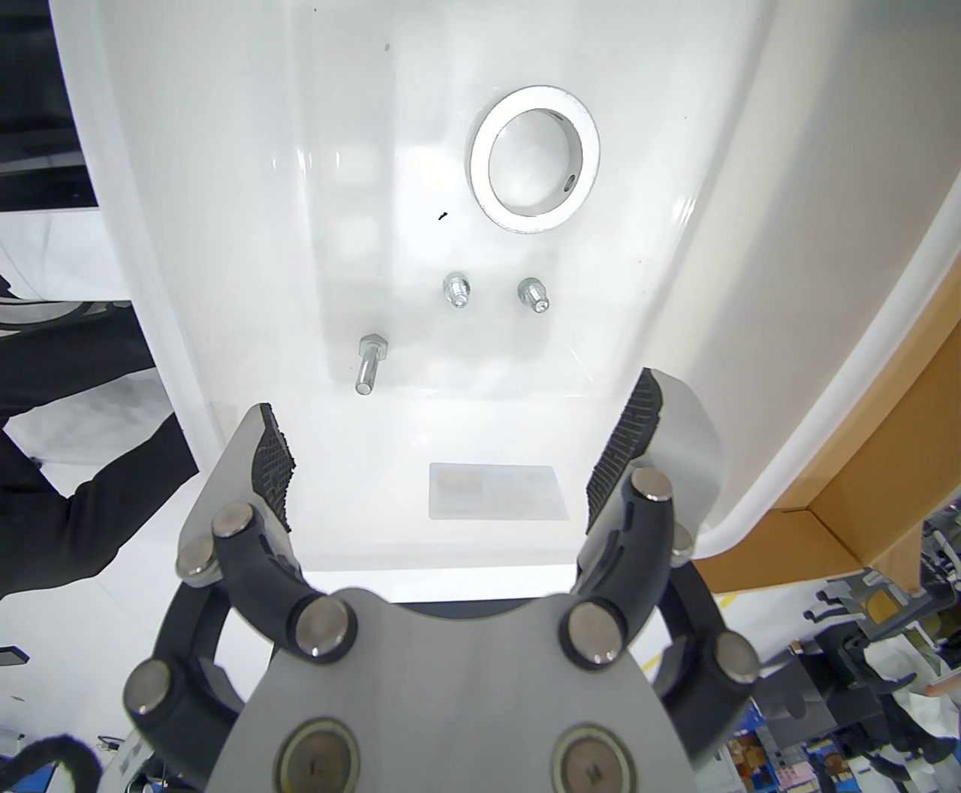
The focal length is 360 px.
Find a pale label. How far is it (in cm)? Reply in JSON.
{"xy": [496, 491], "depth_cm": 16.3}
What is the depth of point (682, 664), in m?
0.065
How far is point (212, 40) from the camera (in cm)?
11.8
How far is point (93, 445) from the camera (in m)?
1.038
